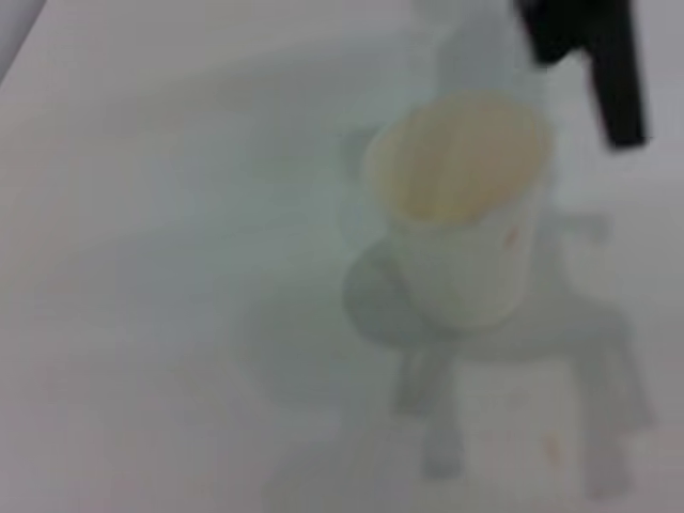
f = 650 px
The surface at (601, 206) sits 12.3 inches from the camera.
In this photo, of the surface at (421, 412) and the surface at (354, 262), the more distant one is the surface at (354, 262).
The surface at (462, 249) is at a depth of 9.3 inches.
